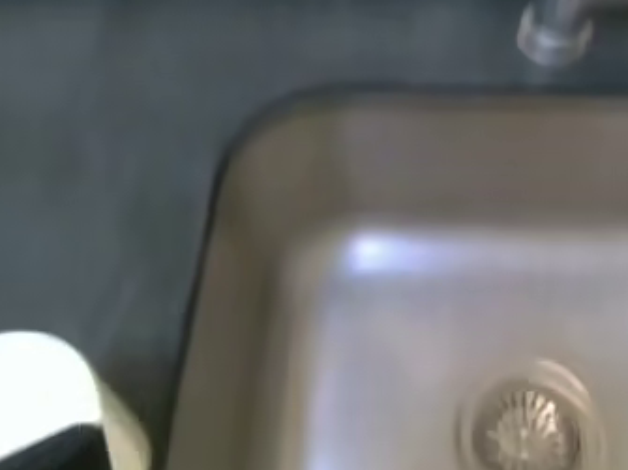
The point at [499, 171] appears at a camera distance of 17.7 in.
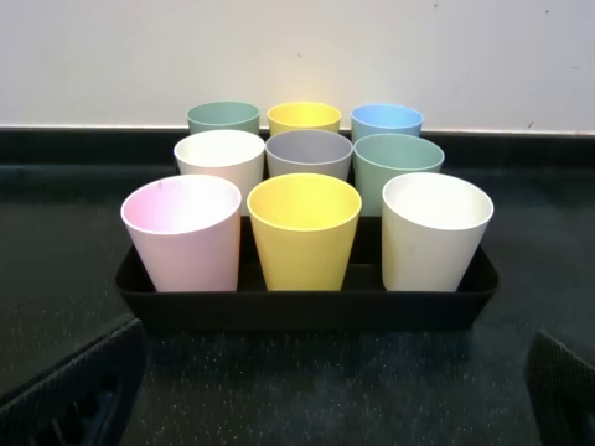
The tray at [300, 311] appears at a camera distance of 10.4 in.
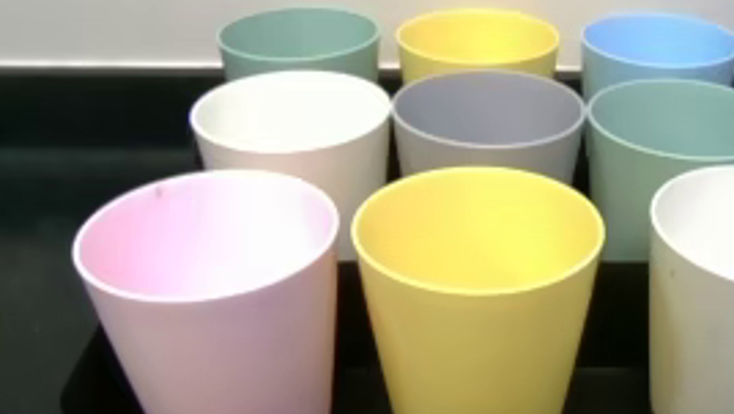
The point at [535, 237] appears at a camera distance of 11.2 in.
